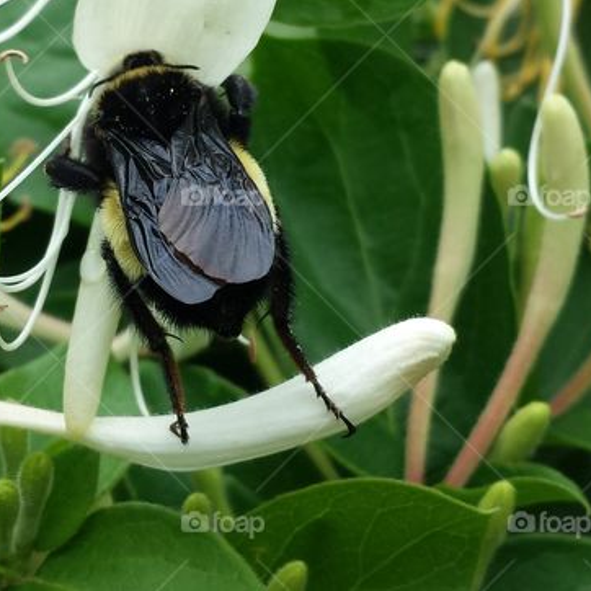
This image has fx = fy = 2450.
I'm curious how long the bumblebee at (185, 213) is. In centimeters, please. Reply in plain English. Best guess, 3.0 cm.
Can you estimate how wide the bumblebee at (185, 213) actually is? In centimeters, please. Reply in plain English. About 1.2 cm across.
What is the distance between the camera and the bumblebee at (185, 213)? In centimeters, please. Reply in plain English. It's roughly 16.3 cm from the lens.
